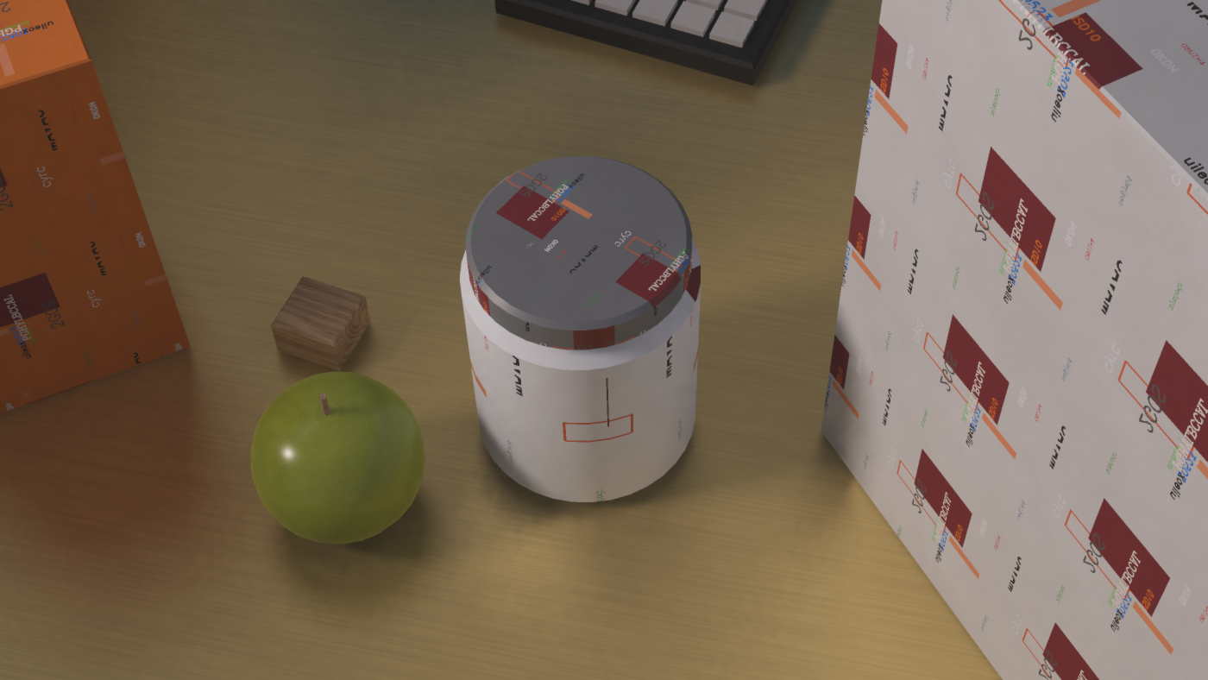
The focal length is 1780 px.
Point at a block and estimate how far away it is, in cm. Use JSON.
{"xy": [321, 323], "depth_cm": 71.5}
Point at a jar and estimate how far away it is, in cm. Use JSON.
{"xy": [582, 327], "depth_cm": 59.5}
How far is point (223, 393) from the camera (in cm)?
71.8
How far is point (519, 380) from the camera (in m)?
0.622
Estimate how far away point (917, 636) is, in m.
0.647
